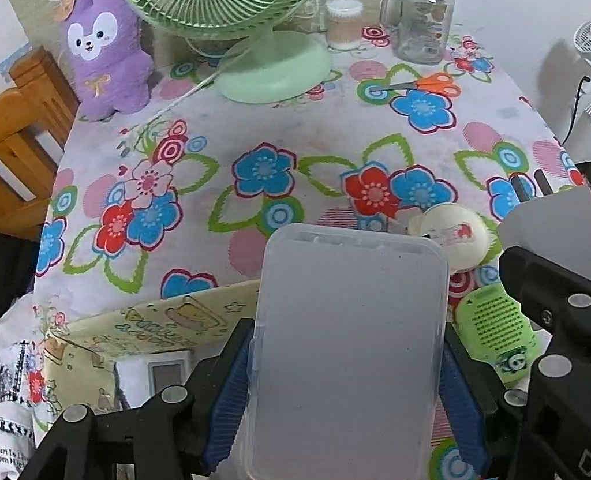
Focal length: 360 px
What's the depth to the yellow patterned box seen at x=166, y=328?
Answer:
9.6 inches
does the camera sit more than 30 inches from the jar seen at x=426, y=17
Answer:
nope
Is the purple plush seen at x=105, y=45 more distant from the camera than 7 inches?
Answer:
yep
